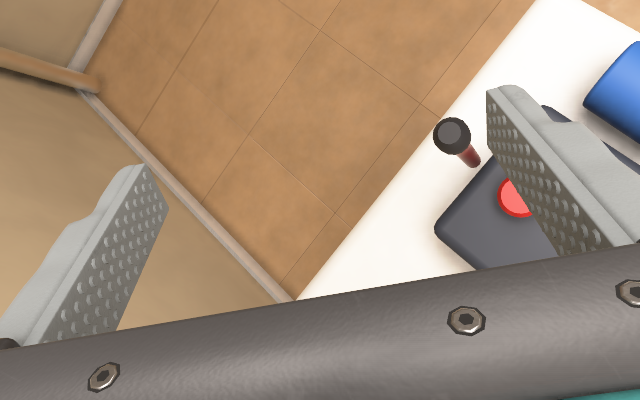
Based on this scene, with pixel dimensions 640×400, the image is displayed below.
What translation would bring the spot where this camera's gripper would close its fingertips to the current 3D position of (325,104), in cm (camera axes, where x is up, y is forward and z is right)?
(31.4, 142.4, 2.1)

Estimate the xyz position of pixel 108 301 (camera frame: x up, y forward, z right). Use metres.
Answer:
(-0.026, 0.118, -0.054)

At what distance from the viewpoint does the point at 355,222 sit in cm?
152.1

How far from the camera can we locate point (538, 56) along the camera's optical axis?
0.531 metres

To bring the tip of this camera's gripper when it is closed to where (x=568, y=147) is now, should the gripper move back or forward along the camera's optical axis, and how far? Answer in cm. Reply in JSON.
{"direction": "back", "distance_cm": 4.8}

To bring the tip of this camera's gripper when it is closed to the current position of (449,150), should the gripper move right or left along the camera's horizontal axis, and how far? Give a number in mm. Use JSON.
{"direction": "right", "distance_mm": 95}

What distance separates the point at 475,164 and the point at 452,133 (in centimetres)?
16.0

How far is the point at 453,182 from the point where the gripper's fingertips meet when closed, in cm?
44.5

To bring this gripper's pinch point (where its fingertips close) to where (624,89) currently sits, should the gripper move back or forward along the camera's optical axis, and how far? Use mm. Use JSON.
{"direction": "forward", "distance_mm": 281}

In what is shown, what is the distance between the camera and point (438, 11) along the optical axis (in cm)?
143.1

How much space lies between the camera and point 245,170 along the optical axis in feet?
5.571

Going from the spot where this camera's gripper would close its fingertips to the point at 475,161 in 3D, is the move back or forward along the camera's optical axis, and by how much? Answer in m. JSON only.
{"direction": "forward", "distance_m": 0.298}

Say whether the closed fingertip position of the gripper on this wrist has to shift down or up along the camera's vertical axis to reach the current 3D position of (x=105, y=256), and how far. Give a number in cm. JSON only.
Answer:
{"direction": "down", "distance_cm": 3.0}

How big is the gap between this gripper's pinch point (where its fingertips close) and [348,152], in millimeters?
1396

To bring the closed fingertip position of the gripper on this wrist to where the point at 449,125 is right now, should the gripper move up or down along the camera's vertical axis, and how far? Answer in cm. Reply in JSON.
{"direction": "up", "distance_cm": 3.7}

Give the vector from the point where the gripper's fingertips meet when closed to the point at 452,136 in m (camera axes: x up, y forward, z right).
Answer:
(0.029, 0.170, 0.095)

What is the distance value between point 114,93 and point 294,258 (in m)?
1.102

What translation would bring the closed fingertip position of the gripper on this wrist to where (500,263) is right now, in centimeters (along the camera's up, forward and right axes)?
(-8.1, 32.4, 18.9)

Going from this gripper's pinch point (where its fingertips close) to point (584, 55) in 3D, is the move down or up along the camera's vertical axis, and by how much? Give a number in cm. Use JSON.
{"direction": "up", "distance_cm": 14.6}
